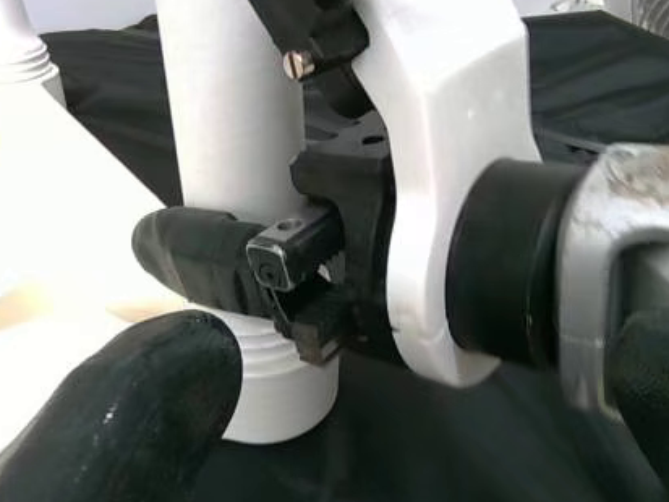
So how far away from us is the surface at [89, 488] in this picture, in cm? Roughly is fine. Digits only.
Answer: 6
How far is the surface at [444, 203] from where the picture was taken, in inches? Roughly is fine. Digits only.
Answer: 5
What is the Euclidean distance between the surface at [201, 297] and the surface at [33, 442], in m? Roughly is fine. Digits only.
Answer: 0.12
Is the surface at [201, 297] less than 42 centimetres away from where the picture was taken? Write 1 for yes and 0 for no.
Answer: 1
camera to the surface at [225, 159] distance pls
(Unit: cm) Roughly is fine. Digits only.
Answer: 18
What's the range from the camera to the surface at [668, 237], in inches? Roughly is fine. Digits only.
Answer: 4
